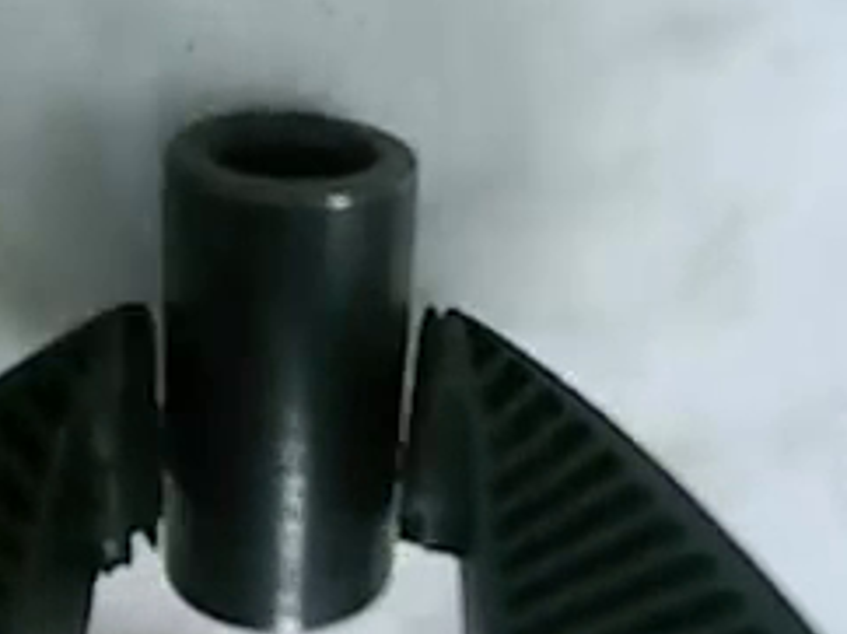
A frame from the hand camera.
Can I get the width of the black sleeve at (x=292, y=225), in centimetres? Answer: Approx. 1.9 centimetres
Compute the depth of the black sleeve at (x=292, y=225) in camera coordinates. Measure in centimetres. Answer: Approx. 11.6 centimetres
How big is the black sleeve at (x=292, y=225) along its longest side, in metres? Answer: Approx. 0.043 metres
